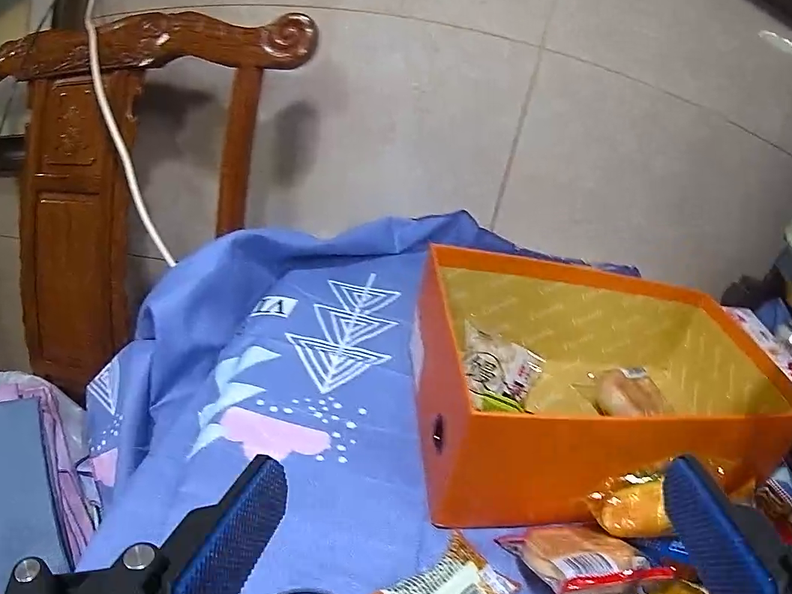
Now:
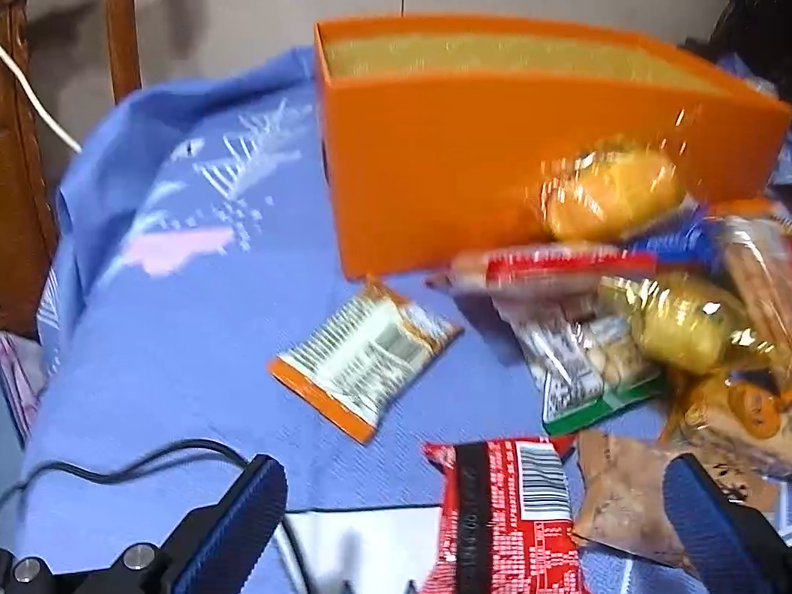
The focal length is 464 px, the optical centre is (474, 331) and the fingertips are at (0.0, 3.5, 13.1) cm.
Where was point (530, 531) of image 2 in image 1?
out of view
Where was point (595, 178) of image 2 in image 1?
[641, 495]
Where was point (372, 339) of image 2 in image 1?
[457, 593]
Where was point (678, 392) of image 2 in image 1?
out of view
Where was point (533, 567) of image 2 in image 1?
out of view
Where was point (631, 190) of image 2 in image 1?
[665, 508]
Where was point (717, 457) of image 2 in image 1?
out of view
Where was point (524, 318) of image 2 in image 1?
out of view
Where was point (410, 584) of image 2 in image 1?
out of view
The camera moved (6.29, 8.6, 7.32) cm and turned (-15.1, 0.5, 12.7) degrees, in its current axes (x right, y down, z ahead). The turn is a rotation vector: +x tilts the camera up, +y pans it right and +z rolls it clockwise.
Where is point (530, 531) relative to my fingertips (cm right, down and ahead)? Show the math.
Same point in image 1: out of view, so can't triangulate
Depth ≈ 14.9 cm
Right of the camera ≈ 1.9 cm
Down from the camera ≈ 6.9 cm
From the fingertips = (right, down, depth) − fingertips = (1.9, 6.9, 14.9) − (0.0, 3.5, 13.1) = (1.9, 3.4, 1.8) cm
Would the fingertips close on that exact spot? no
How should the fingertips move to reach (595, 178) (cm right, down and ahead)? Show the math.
Same point in image 1: (641, 495)
Lens distortion: too large to triangulate
Depth ≈ 22.9 cm
Right of the camera ≈ 6.3 cm
Down from the camera ≈ -8.1 cm
From the fingertips = (right, down, depth) − fingertips = (6.3, -8.1, 22.9) − (0.0, 3.5, 13.1) = (6.3, -11.6, 9.8) cm
Would the fingertips close on that exact spot? no
